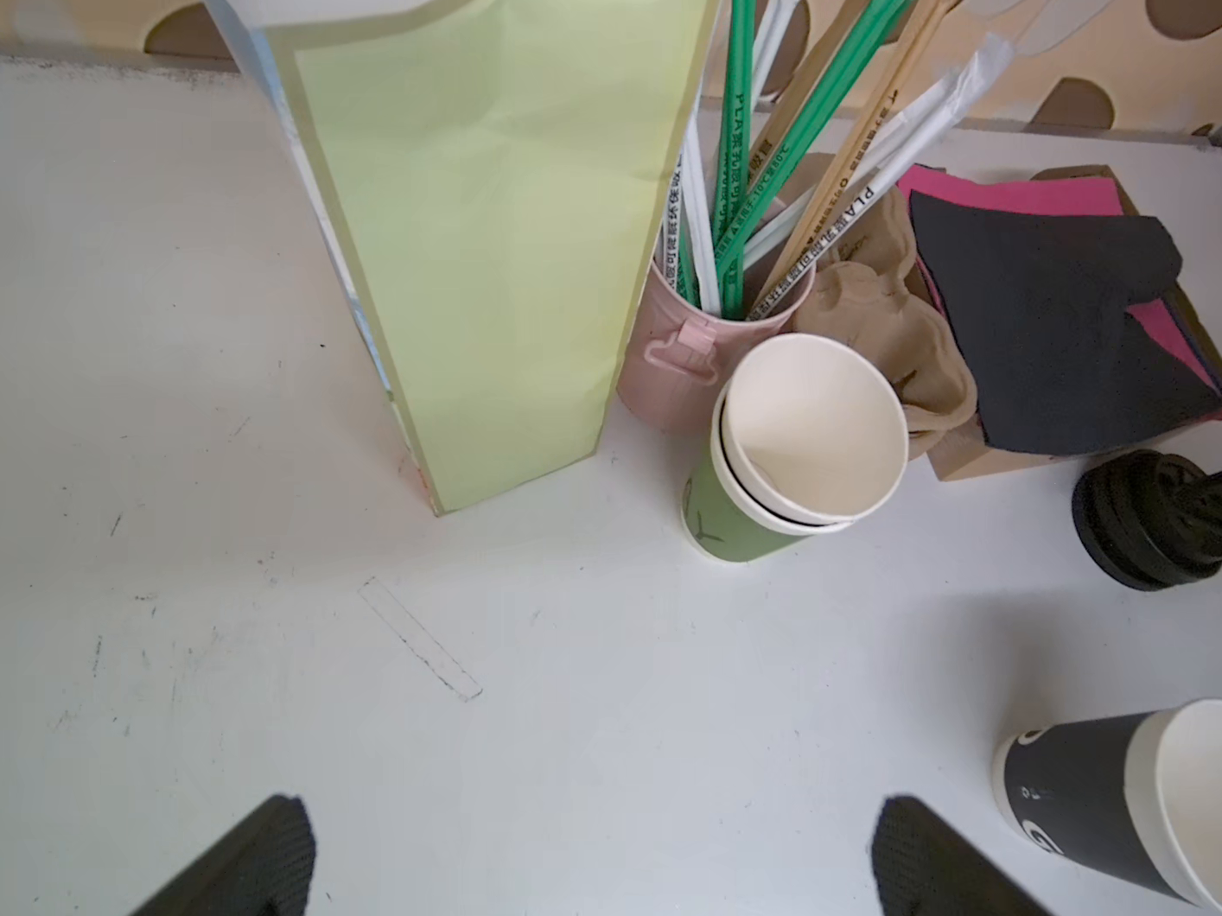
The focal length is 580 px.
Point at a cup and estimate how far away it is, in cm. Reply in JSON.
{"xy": [1182, 798], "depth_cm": 28.8}
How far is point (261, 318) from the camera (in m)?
0.383
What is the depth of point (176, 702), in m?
0.305
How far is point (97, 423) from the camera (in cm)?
34.7
